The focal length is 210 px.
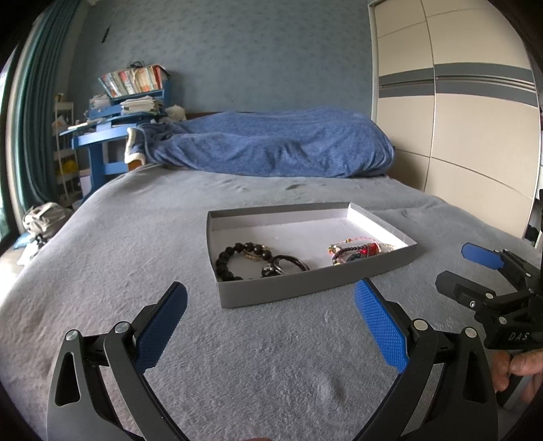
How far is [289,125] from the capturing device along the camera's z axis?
1.062 metres

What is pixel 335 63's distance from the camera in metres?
1.454

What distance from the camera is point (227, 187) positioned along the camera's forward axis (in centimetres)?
62.8

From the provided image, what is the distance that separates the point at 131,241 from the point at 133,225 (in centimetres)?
7.0

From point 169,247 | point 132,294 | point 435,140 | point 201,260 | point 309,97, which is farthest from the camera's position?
point 309,97

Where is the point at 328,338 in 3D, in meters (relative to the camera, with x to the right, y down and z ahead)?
(0.051, 0.104, 0.166)

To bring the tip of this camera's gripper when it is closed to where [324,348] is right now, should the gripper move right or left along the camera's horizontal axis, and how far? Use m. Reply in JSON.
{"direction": "right", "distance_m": 0.046}

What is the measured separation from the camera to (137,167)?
836mm

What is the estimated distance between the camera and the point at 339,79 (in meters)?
1.530

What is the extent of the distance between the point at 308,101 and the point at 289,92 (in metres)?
0.185

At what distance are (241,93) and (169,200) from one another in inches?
55.21

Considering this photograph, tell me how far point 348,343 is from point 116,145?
6.866 feet

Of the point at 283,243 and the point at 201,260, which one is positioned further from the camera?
the point at 283,243

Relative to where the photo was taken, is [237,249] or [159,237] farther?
[159,237]

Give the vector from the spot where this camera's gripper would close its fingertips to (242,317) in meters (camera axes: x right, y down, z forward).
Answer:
(-0.028, 0.056, 0.058)

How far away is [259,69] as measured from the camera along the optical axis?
139.9cm

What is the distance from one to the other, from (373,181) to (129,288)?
3.270 ft

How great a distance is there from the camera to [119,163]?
1.369 metres

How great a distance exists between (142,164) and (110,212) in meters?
0.553

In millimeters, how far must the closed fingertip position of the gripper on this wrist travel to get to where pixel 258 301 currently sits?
85

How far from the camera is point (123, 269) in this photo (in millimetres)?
231

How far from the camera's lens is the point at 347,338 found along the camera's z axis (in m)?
0.165

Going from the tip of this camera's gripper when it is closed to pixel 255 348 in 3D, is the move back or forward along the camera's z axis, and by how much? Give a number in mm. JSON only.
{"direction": "forward", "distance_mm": 25}

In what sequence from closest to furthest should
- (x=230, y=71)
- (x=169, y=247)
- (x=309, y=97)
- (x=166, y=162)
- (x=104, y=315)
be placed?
(x=104, y=315) < (x=169, y=247) < (x=166, y=162) < (x=230, y=71) < (x=309, y=97)

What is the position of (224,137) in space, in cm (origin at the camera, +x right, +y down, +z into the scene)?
(-23.4, -42.6, 95.3)

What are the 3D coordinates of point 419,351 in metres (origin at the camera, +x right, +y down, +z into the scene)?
(0.052, 0.044, 0.049)

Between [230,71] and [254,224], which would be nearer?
[254,224]
